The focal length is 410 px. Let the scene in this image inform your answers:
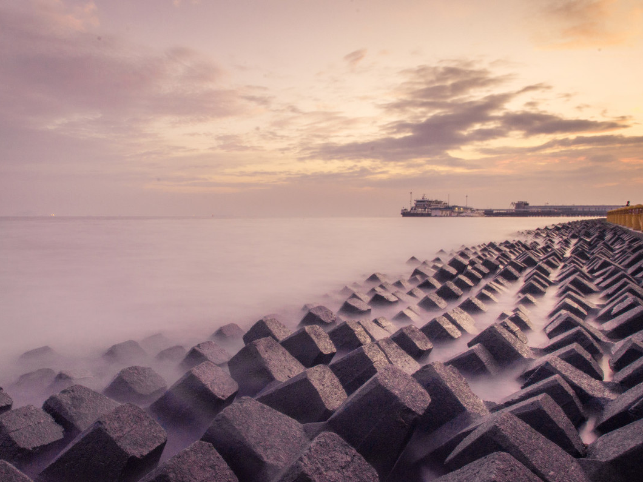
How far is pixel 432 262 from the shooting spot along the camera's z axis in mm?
10731

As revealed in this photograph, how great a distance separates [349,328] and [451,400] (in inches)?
48.5

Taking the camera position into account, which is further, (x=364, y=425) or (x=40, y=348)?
(x=40, y=348)

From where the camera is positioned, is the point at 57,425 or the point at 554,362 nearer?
the point at 57,425

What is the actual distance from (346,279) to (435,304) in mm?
4060

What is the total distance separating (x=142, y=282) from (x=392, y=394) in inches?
304

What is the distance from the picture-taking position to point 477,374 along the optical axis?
2615mm

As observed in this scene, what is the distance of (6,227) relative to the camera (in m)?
31.9

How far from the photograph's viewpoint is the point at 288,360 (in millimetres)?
2467

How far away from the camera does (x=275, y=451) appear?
1.52m

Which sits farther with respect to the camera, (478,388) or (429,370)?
(478,388)

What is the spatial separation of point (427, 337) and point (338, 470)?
87.9 inches

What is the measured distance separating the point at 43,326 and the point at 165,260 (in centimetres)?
696

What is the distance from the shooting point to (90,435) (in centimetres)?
156

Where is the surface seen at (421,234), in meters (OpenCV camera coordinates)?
(6.08, -0.36, 25.11)

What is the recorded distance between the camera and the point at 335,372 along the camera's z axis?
2.28 metres

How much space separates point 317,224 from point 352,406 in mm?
49237

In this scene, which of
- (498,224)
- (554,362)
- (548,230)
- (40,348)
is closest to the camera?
(554,362)

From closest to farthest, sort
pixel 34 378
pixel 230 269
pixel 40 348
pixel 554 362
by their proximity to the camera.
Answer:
pixel 554 362 < pixel 34 378 < pixel 40 348 < pixel 230 269

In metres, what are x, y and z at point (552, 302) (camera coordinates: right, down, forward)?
(2.86, 0.77, 5.14)

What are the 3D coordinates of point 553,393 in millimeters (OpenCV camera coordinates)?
(1088, 716, 1953)

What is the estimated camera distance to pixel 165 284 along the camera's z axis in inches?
316

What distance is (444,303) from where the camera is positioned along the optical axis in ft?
17.0
